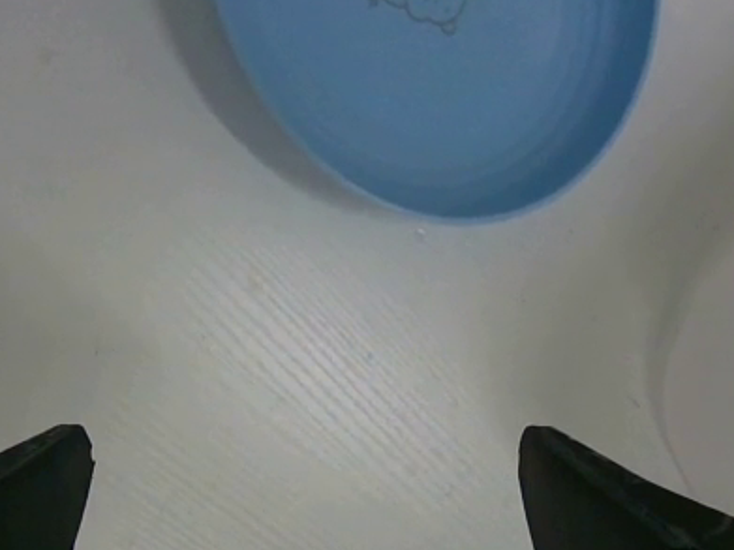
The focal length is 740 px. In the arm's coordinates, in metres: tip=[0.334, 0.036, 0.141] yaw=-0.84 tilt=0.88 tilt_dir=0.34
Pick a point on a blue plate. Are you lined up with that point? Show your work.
Blue plate: at (447, 49)
Going straight down, the gripper lands at: (176, 376)
Offset right in the picture: about 0.111 m
Offset up in the picture: about 0.128 m
Picture right, in the arm's axes = (cos(yaw), sin(yaw)) = (cos(-0.84), sin(-0.84)) = (0.667, -0.745)
Picture up, in the arm's axes = (-sin(yaw), cos(yaw)) = (0.745, 0.667)
Move = offset right * picture right + offset up * picture up = 0.111 * (0.667, -0.745) + 0.128 * (0.745, 0.667) = (0.169, 0.003) m
Target = tip + move = (0.334, 0.036) + (0.169, 0.003) = (0.503, 0.039) m
Distance to move = sqrt(0.169^2 + 0.003^2) = 0.169 m
Lined up (within 0.02 m)? 0.169 >= 0.02, so no
